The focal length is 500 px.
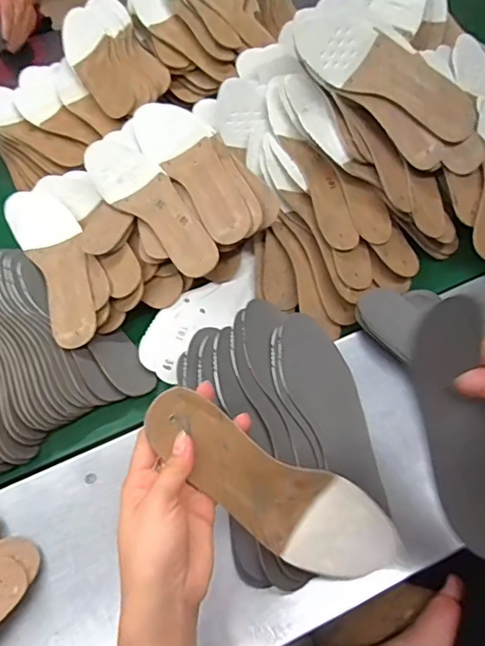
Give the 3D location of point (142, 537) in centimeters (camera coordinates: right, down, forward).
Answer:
(-6.4, 13.8, 31.7)

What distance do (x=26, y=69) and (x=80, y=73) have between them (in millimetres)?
130

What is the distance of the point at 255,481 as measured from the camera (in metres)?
0.40

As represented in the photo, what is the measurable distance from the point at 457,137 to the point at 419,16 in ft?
0.72

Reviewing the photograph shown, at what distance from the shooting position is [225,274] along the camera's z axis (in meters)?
0.64

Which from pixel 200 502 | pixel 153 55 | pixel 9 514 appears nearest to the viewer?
pixel 200 502

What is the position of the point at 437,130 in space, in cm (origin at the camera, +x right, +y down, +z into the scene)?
(24.8, -24.6, 63.1)

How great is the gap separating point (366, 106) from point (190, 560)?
0.57 m

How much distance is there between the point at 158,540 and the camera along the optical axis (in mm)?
314

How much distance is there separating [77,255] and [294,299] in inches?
11.39

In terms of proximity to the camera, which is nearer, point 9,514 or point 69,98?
point 9,514

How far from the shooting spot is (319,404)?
527 mm

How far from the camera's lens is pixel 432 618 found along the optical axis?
0.56 meters

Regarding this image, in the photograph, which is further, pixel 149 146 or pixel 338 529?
pixel 149 146

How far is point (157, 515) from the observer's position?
323mm

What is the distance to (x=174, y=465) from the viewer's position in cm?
35.2

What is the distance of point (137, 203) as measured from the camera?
0.65 meters

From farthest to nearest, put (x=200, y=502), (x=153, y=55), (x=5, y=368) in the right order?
(x=153, y=55), (x=5, y=368), (x=200, y=502)

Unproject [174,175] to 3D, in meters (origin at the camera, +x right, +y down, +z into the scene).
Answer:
(-0.089, -0.194, 0.648)

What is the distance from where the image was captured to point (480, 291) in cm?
62.3

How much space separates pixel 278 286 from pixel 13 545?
40.7cm

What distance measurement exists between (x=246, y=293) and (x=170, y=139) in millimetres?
236
